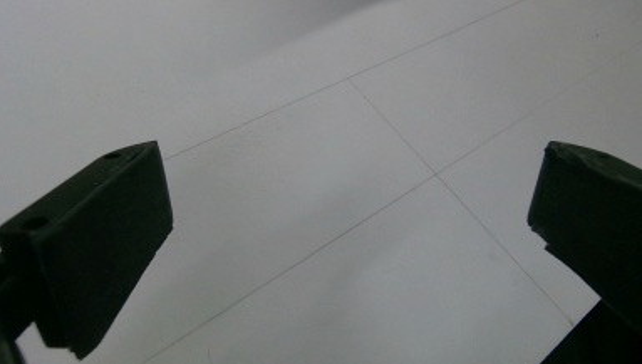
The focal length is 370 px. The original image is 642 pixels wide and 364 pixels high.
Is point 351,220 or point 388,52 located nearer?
point 351,220

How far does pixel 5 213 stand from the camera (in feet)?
0.610

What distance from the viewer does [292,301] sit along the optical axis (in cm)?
17.9

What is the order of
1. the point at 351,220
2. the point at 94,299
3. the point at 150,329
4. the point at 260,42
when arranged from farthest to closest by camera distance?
the point at 260,42, the point at 351,220, the point at 150,329, the point at 94,299

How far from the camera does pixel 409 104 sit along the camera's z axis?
0.828 ft

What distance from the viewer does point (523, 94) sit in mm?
268

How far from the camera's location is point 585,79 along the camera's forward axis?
0.283 meters

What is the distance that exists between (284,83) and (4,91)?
170 mm

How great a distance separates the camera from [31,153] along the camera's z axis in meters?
0.205

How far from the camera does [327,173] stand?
21.8cm

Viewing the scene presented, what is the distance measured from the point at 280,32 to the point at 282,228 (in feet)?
0.521

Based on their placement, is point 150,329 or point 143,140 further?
point 143,140

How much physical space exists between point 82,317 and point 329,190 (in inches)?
6.24

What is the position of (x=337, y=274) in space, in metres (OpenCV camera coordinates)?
(0.009, 0.048, 0.188)

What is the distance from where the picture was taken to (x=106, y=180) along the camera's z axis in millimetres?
68

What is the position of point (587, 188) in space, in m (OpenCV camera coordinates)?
(0.055, 0.001, 0.074)

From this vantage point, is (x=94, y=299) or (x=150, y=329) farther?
(x=150, y=329)

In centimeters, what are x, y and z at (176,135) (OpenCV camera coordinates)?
(-8.7, -2.8, 22.1)

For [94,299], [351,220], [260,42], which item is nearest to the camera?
[94,299]

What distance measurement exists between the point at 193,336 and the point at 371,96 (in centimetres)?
18.2

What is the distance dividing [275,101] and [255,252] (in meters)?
0.104

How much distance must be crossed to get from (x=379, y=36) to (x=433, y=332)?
0.218m

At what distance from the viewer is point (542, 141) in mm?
247
